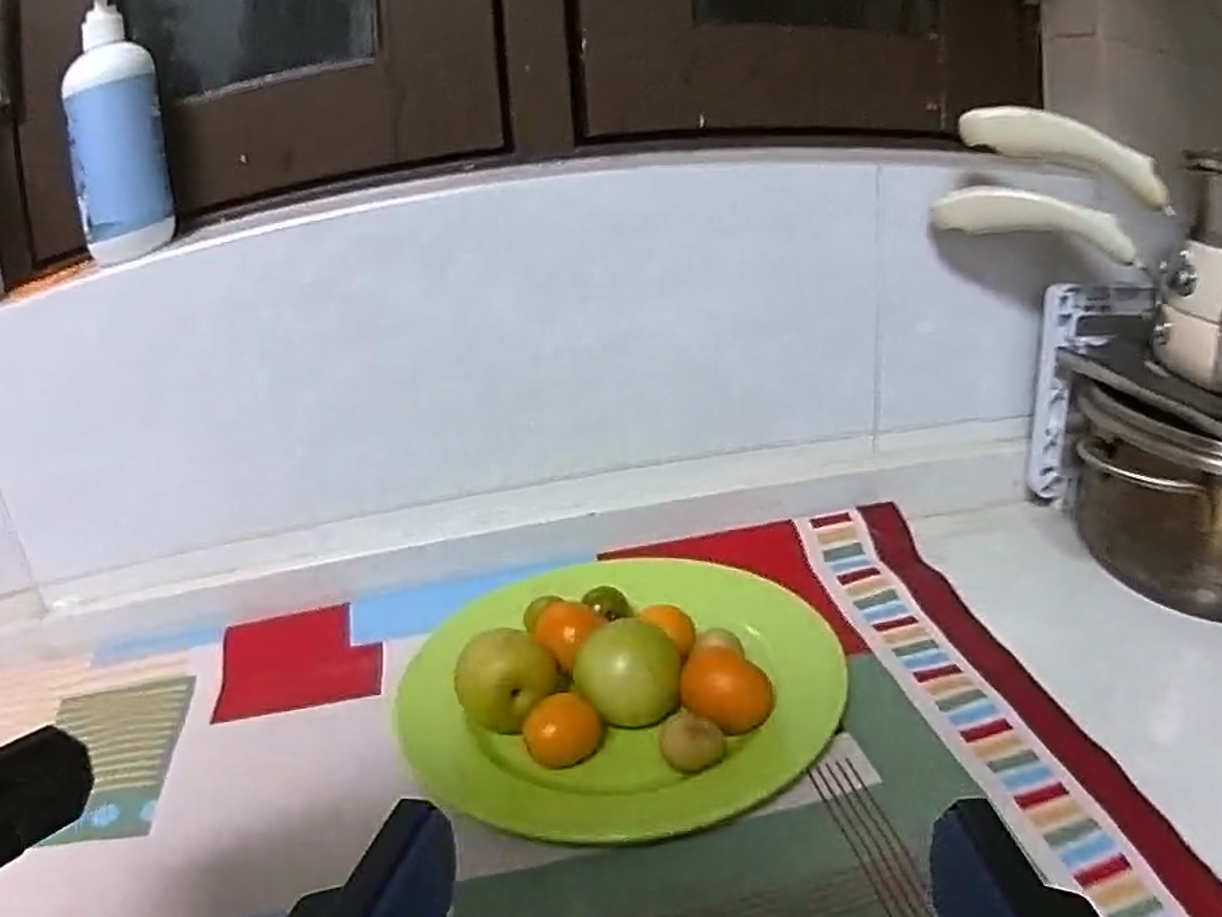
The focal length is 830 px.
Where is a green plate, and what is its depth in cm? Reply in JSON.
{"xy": [616, 796], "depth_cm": 34.2}
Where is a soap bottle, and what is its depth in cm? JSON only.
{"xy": [109, 92], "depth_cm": 31.7}
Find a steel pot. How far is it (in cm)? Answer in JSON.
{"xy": [1176, 511], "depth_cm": 42.5}
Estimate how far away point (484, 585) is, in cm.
49.7
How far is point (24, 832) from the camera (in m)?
0.10
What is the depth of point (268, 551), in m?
0.47
